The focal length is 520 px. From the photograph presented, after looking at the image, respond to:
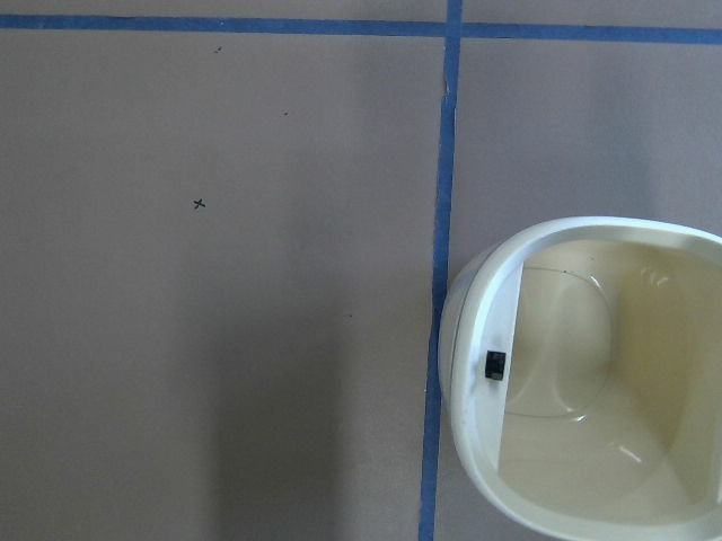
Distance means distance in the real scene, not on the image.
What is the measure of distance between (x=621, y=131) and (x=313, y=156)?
20.5 cm

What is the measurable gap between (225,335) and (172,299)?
0.146 ft

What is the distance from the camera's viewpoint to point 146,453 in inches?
14.12

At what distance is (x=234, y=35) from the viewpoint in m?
0.36

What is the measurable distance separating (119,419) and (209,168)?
7.26 inches

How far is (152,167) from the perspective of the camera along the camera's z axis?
0.36 m

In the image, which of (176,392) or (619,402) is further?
(176,392)

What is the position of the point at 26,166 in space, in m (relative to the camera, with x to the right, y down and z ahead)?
(-0.236, -0.072, 0.366)

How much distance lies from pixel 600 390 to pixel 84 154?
1.261ft

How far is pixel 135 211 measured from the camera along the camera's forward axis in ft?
1.18

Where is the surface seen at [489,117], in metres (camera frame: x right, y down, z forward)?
(0.084, -0.101, 0.348)

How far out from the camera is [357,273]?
0.35m

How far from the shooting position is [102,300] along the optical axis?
36.2cm

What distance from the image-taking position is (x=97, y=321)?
362mm

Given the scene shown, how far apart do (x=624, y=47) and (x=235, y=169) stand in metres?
0.27

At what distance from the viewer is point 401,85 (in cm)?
35.2

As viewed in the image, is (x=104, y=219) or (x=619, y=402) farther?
(x=104, y=219)

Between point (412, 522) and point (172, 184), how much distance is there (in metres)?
0.28

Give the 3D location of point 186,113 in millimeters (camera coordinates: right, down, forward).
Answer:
(-121, -107, 360)

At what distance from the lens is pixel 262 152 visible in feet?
1.17
